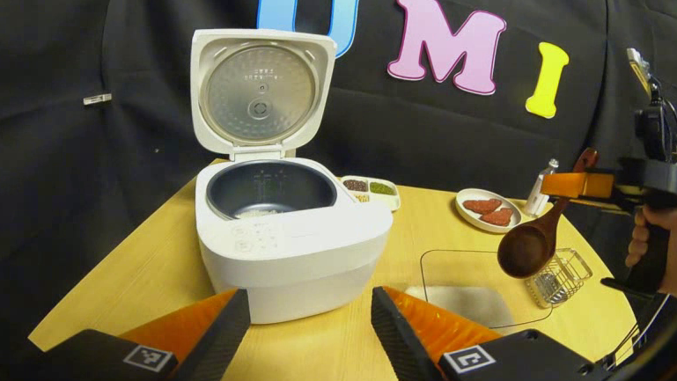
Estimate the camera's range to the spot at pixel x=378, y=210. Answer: 33.6 cm
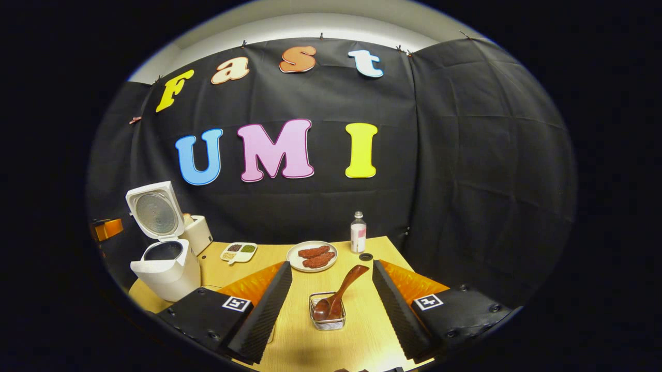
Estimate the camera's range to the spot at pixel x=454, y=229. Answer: 64.1 cm
